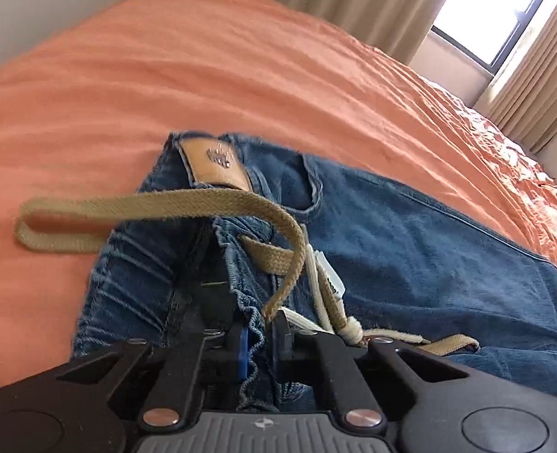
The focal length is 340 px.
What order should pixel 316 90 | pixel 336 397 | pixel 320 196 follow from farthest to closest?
1. pixel 316 90
2. pixel 320 196
3. pixel 336 397

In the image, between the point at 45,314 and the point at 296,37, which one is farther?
the point at 296,37

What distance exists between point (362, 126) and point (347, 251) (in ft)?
0.706

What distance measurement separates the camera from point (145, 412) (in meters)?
0.059

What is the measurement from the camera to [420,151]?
1.531 feet

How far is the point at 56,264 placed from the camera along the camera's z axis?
0.484ft

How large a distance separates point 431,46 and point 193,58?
1642 millimetres

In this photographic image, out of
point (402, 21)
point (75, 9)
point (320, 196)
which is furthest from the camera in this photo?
point (402, 21)

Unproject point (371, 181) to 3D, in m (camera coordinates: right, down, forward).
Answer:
(0.090, -0.043, 0.323)

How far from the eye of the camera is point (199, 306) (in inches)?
6.14

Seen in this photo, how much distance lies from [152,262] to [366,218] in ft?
0.633

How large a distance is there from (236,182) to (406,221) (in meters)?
0.185

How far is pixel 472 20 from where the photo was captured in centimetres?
141.0

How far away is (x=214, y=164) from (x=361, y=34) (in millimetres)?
1504

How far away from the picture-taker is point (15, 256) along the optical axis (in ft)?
0.442

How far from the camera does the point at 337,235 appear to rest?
0.267 m

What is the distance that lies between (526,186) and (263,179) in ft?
2.775

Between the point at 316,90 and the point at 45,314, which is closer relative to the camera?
the point at 45,314

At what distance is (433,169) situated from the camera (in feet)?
1.495

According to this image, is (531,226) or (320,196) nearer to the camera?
(320,196)

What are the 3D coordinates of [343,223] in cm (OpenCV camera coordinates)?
(5.3, -0.2, 27.8)

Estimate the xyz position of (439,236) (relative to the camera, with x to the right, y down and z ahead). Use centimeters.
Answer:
(17.0, 1.0, 33.5)

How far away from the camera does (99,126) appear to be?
213 millimetres
